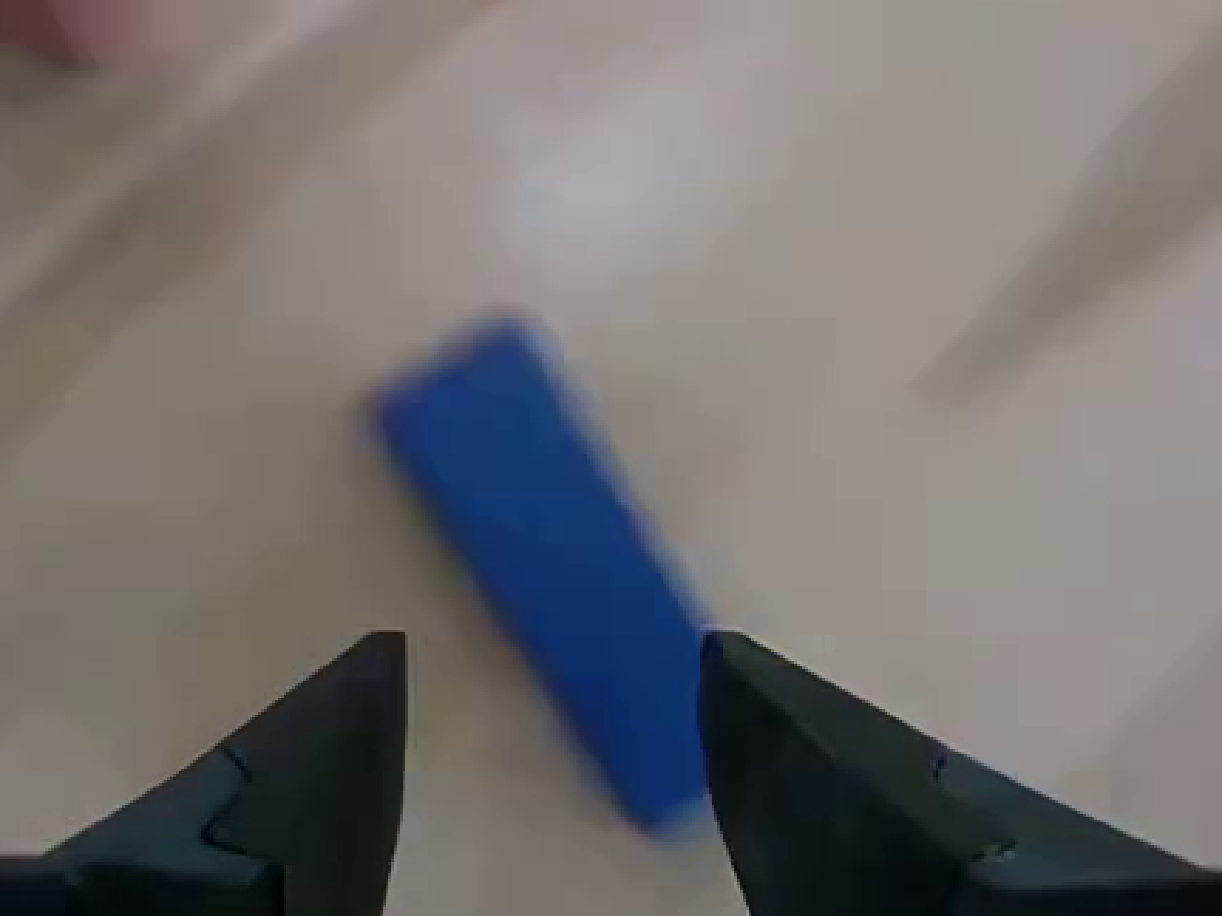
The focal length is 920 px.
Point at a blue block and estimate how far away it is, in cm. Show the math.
Position in the image: (494, 452)
Edge pixels: (503, 621), (645, 528)
Apparent span = √((645 - 503)² + (621 - 528)²) = 170 px
Actual span ≈ 2.4 cm
Distance from the camera = focal length · actual span / apparent span = 920 · 2.4 / 170 = 13.0 cm
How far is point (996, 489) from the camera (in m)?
0.155
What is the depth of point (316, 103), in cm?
13.0
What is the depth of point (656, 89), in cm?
13.9
